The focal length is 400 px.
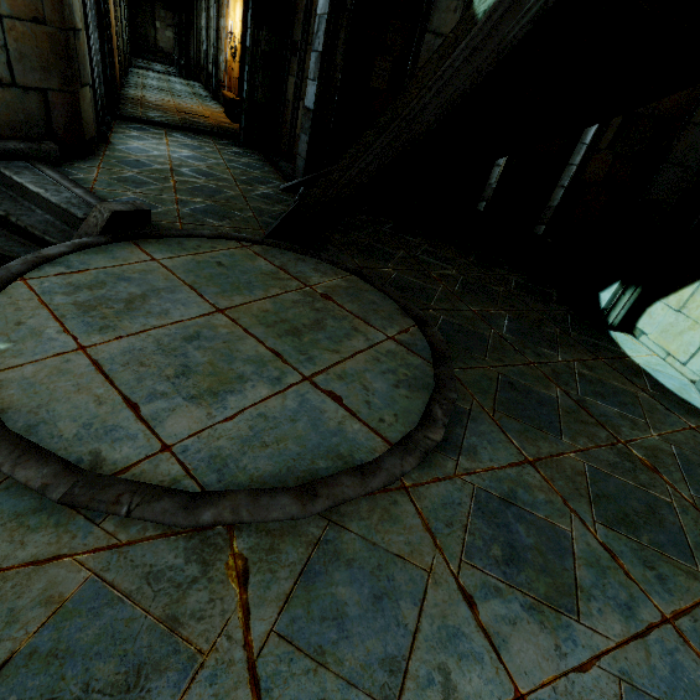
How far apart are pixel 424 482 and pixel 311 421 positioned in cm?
74

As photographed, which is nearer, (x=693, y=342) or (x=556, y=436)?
(x=556, y=436)

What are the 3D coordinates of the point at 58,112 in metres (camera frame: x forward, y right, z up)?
(5.06, -3.76, 3.06)

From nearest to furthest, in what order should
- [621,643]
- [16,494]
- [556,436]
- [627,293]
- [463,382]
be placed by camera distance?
[16,494]
[621,643]
[556,436]
[463,382]
[627,293]

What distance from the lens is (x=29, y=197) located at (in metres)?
4.38

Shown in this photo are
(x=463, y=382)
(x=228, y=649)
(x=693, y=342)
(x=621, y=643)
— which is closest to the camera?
(x=228, y=649)

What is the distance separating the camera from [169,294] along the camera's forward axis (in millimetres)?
3198

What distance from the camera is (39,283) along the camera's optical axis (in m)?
2.91

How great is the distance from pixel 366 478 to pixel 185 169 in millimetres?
6151

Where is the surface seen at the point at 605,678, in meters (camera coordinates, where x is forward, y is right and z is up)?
(1.61, 1.03, -1.33)

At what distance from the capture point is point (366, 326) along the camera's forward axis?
138 inches

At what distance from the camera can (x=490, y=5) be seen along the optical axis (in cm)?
299

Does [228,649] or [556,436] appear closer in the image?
[228,649]

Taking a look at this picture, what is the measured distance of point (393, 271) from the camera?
4.71 metres

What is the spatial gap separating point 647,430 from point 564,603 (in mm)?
1981

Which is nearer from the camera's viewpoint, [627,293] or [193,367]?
[193,367]

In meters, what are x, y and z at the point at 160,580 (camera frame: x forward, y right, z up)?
(1.51, -0.74, -0.90)

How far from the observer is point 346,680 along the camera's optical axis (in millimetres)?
1391

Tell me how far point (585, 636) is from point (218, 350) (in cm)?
253

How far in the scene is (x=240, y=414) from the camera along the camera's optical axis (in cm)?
231

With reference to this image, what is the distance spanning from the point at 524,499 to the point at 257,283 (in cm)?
278

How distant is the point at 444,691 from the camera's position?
1.44 m

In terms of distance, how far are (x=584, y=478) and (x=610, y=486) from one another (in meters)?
0.17
